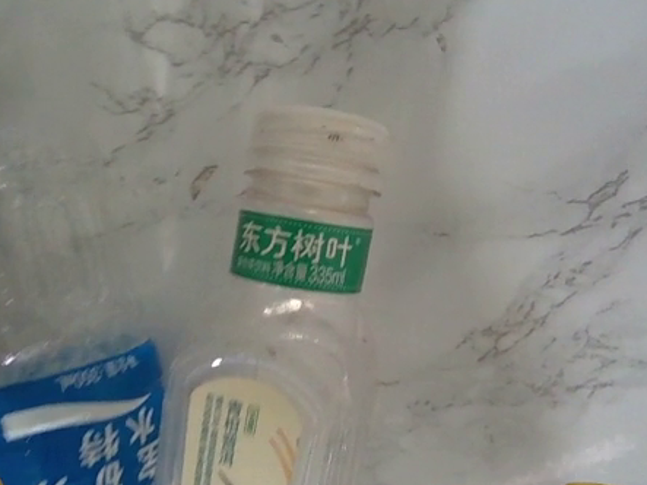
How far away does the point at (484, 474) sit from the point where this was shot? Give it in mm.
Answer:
Approx. 194 millimeters
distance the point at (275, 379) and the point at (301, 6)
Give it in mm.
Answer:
Approx. 123 millimeters
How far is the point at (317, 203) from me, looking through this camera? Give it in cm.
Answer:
Approx. 15.4 centimeters
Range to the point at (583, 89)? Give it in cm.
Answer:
Approx. 18.1 centimeters
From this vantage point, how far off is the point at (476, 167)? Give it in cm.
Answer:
Approx. 18.8 centimeters
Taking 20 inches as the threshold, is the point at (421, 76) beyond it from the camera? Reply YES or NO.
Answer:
NO
